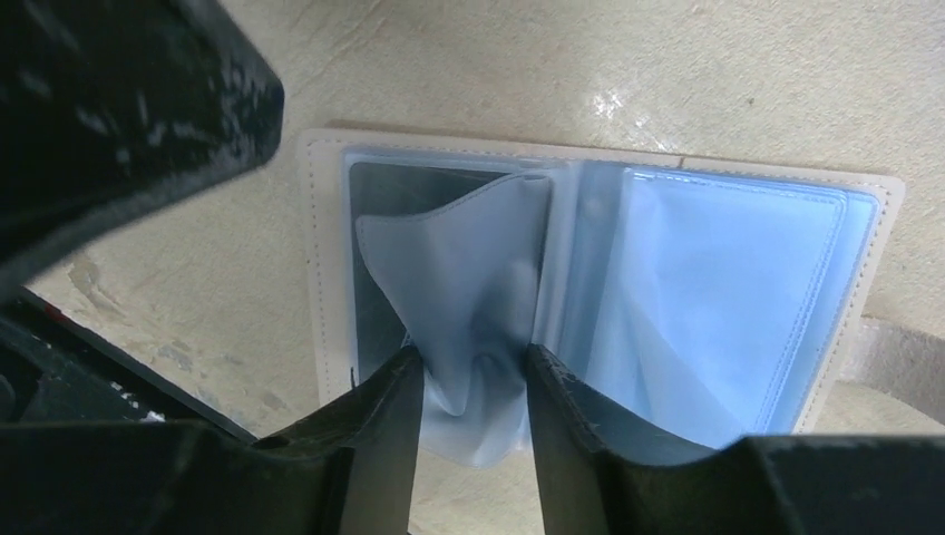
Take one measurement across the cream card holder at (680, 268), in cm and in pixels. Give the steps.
Physical size ≈ 16.5 cm
Edge pixels: (310, 289), (853, 332)
Size in the image = √((853 − 310)² + (332 − 289)²) = 545 px
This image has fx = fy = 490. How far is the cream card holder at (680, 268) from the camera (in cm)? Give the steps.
Distance from the camera = focal length × physical size / size in the image = 490 × 16.5 / 545 = 14.8 cm
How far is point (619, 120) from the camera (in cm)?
12.7
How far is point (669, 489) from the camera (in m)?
0.040
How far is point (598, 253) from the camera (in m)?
0.138
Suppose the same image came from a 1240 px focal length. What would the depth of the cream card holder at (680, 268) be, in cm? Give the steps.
Distance from the camera = focal length × physical size / size in the image = 1240 × 16.5 / 545 = 37.5 cm
